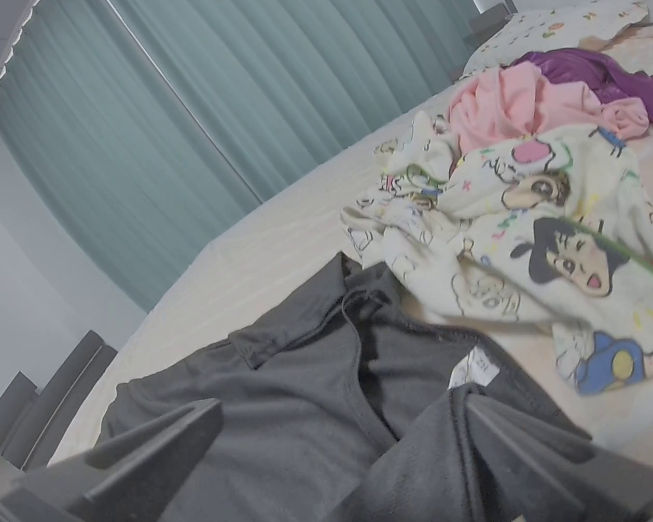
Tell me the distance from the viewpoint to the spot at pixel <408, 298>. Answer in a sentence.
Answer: Along the camera's viewing axis, the spot at pixel <408, 298> is 6.7 in out.
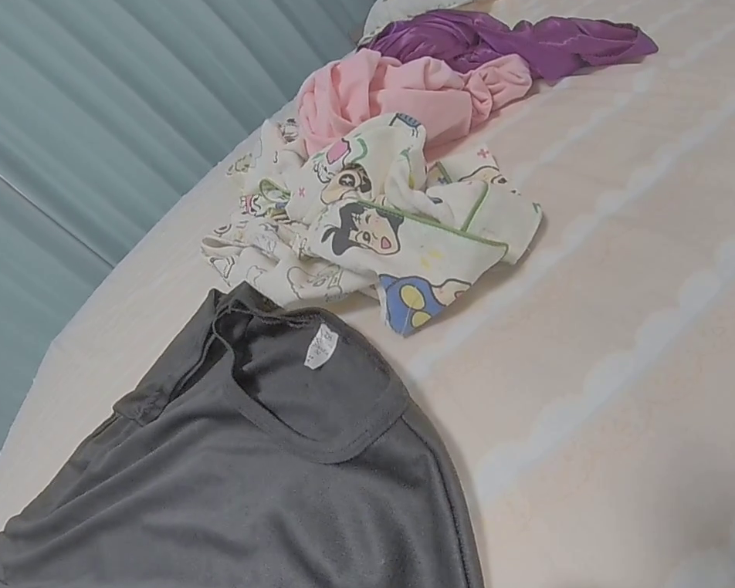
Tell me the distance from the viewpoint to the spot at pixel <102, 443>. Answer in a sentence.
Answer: Along the camera's viewing axis, the spot at pixel <102, 443> is 13.5 in out.
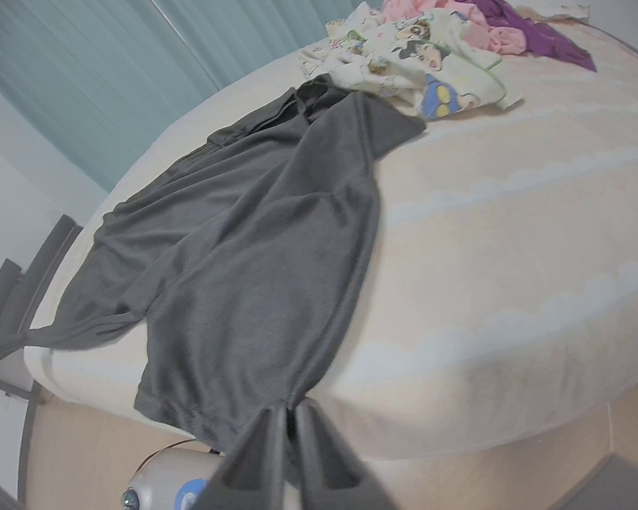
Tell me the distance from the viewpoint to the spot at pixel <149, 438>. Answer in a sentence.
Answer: Along the camera's viewing axis, the spot at pixel <149, 438> is 16.1 in out.
